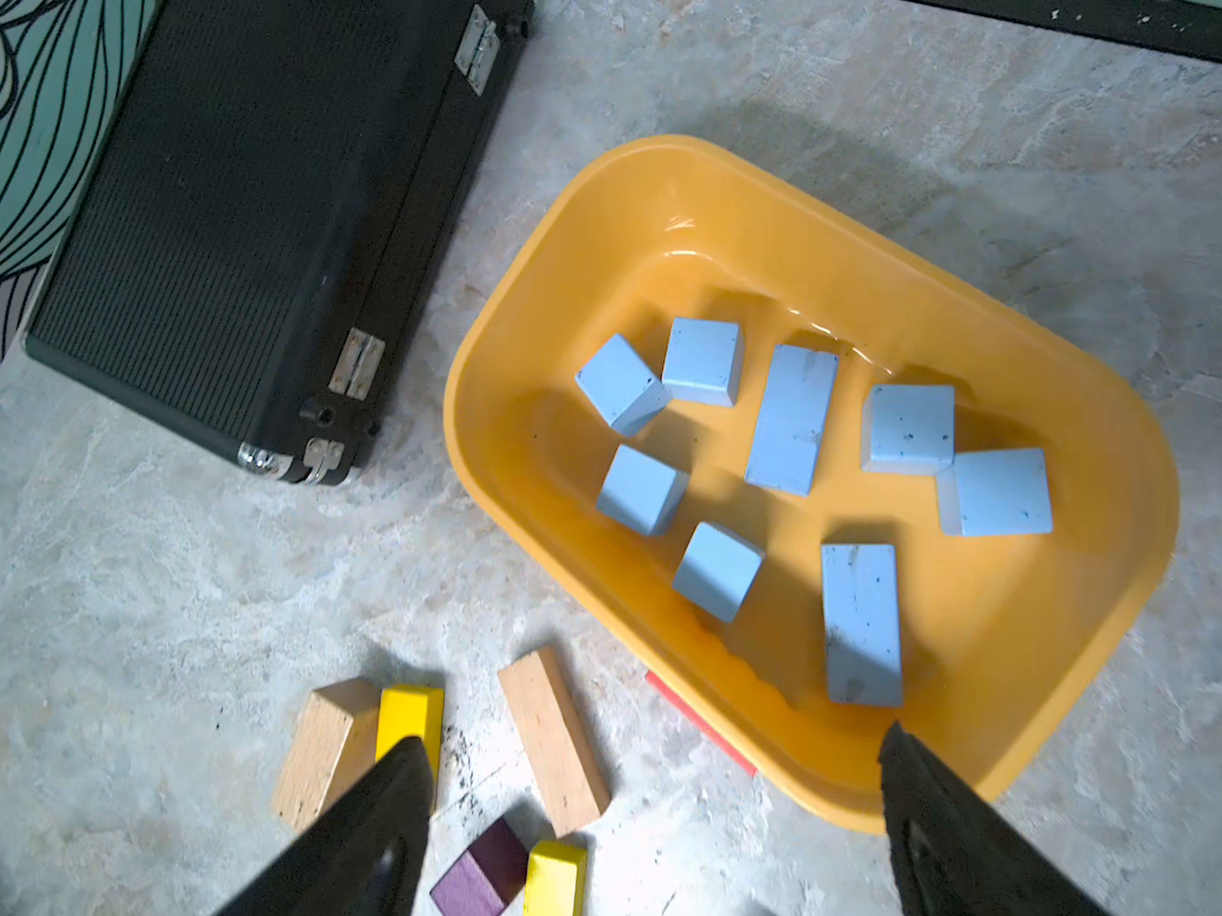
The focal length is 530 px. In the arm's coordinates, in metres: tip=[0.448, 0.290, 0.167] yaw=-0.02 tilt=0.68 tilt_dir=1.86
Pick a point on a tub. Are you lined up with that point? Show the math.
Tub: at (555, 270)
Going straight down, the gripper lands at: (719, 653)
Error right in the image ≈ -0.069 m
Error up in the image ≈ 0.157 m
Image right, in the arm's axes = (cos(yaw), sin(yaw)) = (cos(-0.02), sin(-0.02)) = (1.000, -0.020)
Image up, in the arm's axes = (-sin(yaw), cos(yaw)) = (0.020, 1.000)
Move = error right × image right + error up × image up = -0.069 × (1.000, -0.020) + 0.157 × (0.020, 1.000) = (-0.066, 0.158) m
New position = tip + move = (0.448, 0.290) + (-0.066, 0.158) = (0.382, 0.448) m
Length of the move = √((-0.066)² + 0.158²) = 0.171 m
Lined up (within 0.02 m)? 0.171 ≥ 0.02, so no
